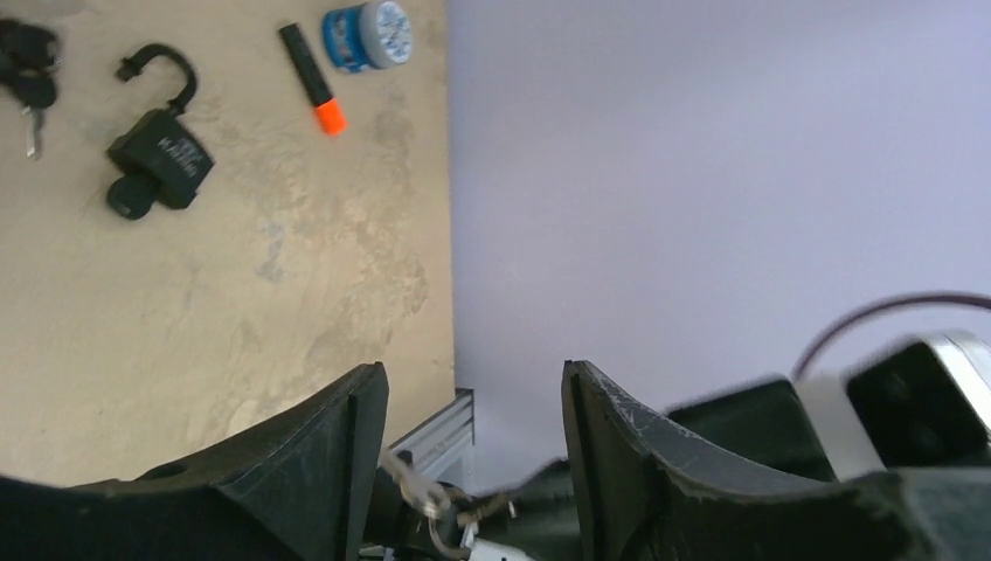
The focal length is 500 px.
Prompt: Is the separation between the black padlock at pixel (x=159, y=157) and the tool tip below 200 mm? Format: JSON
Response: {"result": false}

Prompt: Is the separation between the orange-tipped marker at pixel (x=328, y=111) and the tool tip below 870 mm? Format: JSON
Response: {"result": true}

